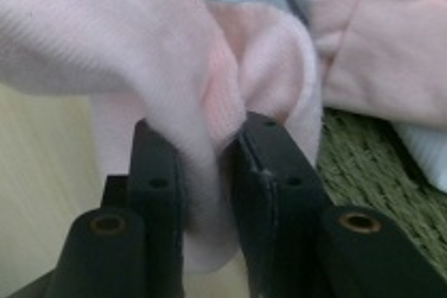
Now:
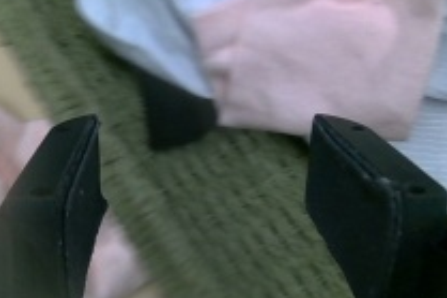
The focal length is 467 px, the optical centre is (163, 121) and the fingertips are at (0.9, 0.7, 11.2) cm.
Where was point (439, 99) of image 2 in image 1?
out of view
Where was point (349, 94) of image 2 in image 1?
out of view
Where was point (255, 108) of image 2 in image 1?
[354, 91]
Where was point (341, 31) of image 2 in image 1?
out of view
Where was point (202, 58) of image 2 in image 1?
[312, 40]
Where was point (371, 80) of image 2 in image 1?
out of view
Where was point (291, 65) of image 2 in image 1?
[398, 55]
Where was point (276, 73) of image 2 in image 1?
[382, 61]
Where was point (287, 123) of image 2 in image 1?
[384, 109]
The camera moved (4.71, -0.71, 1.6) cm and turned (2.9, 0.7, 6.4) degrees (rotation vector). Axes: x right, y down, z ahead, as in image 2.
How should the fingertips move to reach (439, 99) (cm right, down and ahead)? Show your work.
Match in image 1: out of view, so can't triangulate
Depth ≈ 22.0 cm
Right of the camera = (x - centre x) · depth / focal length = (439 - 163) · 22.0 / 467 = 13.0 cm
Down from the camera = (y - centre y) · depth / focal length = (99 - 121) · 22.0 / 467 = -1.0 cm
From the fingertips = (right, down, depth) - fingertips = (13.0, -1.0, 22.0) - (0.9, 0.7, 11.2) = (12.1, -1.7, 10.8) cm
Is that point where the fingertips would close? no
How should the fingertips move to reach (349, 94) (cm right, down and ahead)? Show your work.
Match in image 1: out of view, so can't triangulate
Depth ≈ 19.2 cm
Right of the camera = (x - centre x) · depth / focal length = (349 - 163) · 19.2 / 467 = 7.6 cm
Down from the camera = (y - centre y) · depth / focal length = (94 - 121) · 19.2 / 467 = -1.1 cm
From the fingertips = (right, down, depth) - fingertips = (7.6, -1.1, 19.2) - (0.9, 0.7, 11.2) = (6.7, -1.8, 8.0) cm
Is that point where the fingertips would close? no
